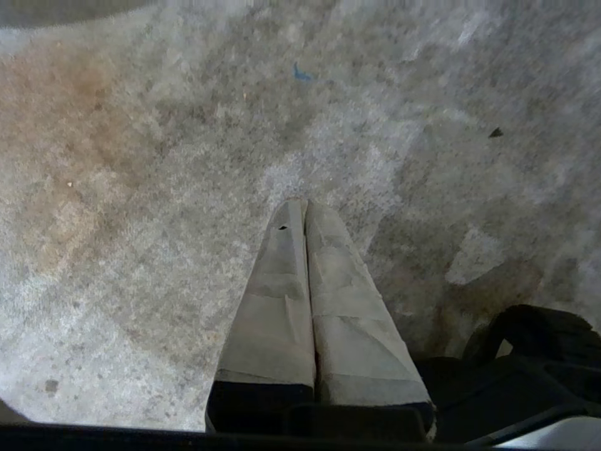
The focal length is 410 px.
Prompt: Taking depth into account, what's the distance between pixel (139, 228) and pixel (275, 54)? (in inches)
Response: Roughly 10.4 inches.

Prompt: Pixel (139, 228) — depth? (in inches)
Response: It's 19.5 inches away.

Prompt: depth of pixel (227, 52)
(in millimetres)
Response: I'd say 457 millimetres.

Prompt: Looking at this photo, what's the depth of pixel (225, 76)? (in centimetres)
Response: About 46.2 centimetres.

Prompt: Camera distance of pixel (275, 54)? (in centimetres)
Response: Pixel (275, 54) sits about 46.1 centimetres away.

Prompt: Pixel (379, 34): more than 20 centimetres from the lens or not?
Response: Yes.

